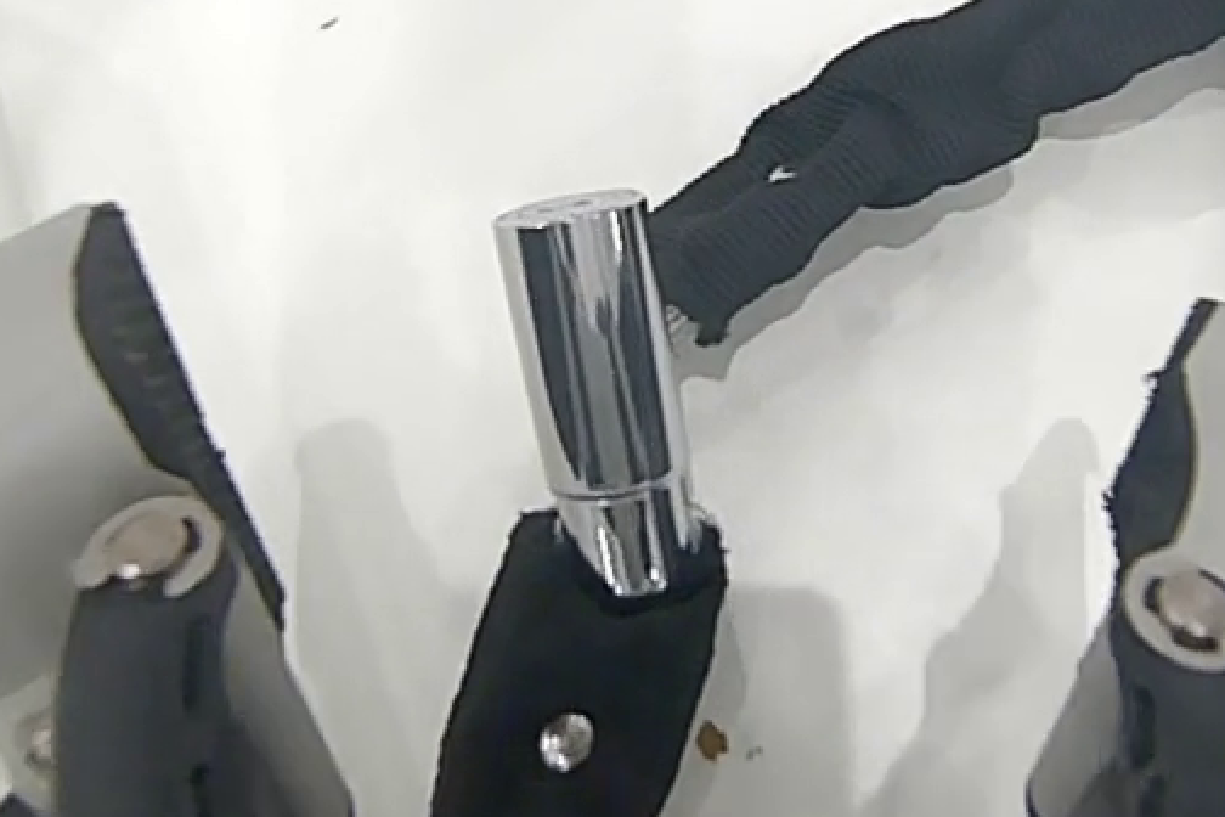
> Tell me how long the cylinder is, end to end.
2.0 inches
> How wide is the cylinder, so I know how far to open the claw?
0.7 inches
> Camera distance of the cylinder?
5.4 inches
